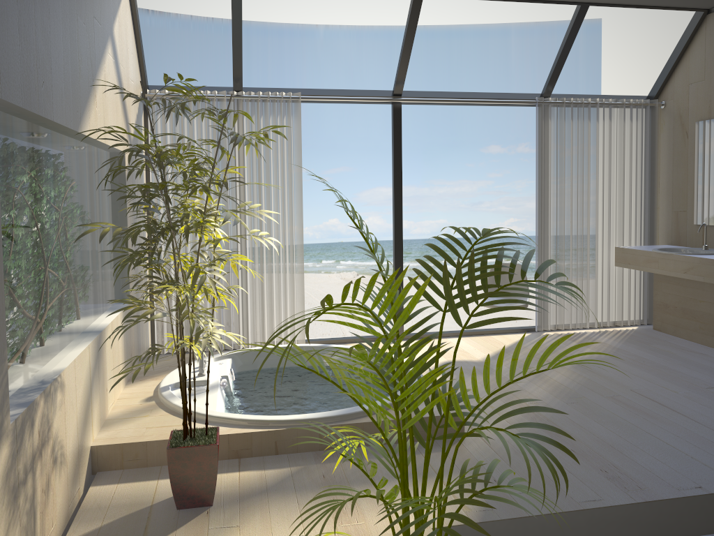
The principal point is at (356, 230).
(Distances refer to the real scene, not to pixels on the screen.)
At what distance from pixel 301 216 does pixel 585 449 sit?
282 cm

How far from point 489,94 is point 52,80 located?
393cm

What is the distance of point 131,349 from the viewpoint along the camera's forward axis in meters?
4.01

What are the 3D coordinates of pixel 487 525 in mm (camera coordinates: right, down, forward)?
(502, 1131, 2368)

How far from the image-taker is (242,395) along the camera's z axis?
387 cm

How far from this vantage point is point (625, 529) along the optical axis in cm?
249

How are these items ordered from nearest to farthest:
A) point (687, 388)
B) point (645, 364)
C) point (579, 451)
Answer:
1. point (579, 451)
2. point (687, 388)
3. point (645, 364)

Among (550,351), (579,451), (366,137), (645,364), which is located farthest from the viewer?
(366,137)

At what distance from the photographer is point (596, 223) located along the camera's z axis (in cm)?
557

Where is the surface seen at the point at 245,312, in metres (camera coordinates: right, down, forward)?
(-0.90, 0.66, 5.01)

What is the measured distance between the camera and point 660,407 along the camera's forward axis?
142 inches

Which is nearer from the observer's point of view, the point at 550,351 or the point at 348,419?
the point at 550,351

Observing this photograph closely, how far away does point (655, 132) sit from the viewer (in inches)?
222

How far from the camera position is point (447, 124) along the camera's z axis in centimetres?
1565

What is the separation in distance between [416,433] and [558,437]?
5.79 ft

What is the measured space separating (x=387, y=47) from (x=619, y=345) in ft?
39.0

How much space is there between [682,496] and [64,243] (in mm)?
2807

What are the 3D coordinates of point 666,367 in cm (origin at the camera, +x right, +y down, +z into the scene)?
(223, 98, 444)

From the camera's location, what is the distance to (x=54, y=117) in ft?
7.81

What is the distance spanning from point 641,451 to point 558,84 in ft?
44.9

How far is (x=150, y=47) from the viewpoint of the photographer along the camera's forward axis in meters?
14.0

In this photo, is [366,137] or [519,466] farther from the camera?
[366,137]

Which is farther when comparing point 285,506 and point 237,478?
point 237,478
